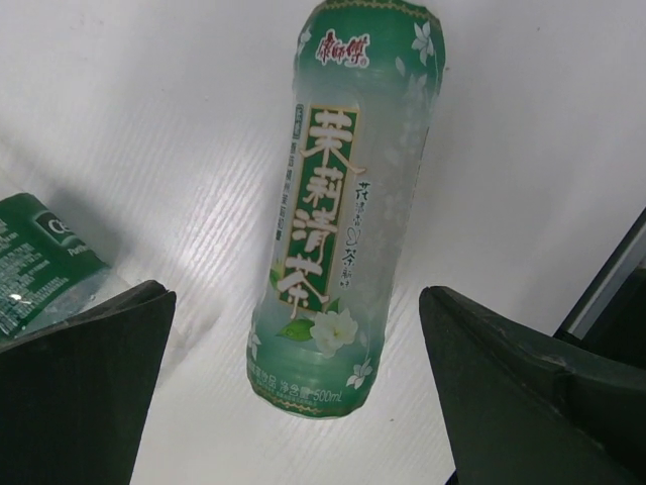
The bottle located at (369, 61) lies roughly 9.1 cm from the fingertips.
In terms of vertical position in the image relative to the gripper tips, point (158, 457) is further down.
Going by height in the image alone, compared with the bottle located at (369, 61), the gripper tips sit lower.
